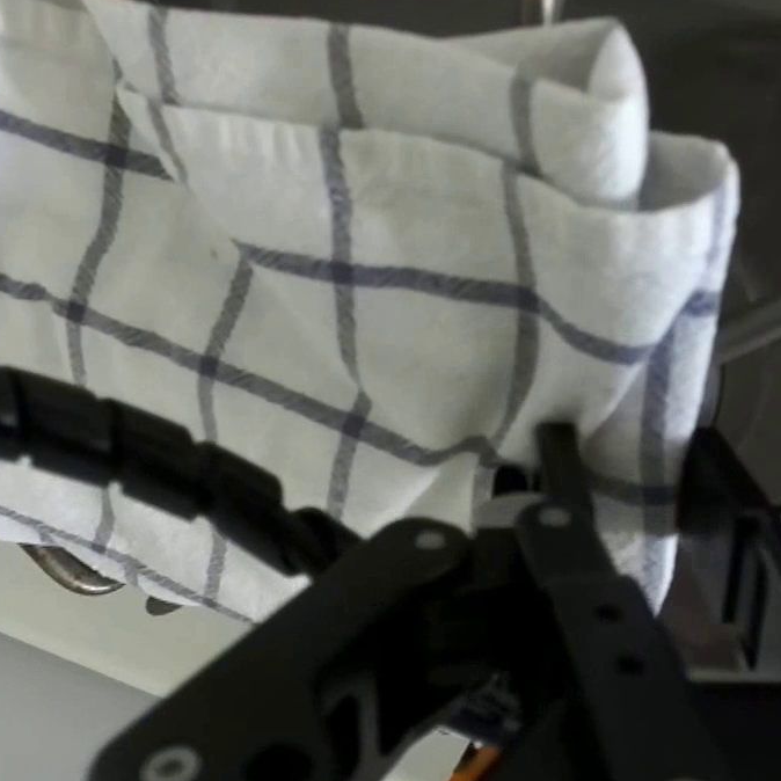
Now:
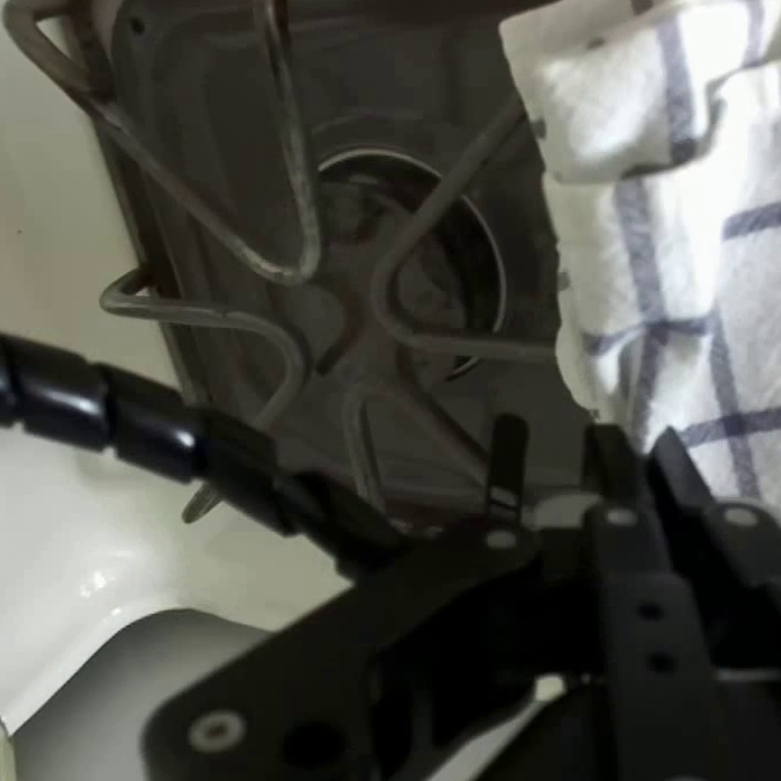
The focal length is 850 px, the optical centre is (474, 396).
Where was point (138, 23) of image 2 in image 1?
out of view
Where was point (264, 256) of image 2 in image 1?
out of view
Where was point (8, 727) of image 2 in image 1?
out of view
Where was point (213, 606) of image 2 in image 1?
out of view
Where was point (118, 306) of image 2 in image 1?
out of view
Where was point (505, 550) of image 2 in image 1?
on the gripper
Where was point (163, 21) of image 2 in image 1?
out of view
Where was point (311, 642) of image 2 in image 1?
on the gripper
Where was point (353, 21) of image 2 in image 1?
out of view
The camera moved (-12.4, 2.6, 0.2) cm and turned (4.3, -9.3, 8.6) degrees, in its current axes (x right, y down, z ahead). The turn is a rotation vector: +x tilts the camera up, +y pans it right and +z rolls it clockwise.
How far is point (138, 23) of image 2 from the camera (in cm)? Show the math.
Match in image 1: out of view, so can't triangulate
Estimated depth ≈ 29.5 cm
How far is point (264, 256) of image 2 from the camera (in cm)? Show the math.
Match in image 1: out of view, so can't triangulate
Estimated depth ≈ 27.1 cm
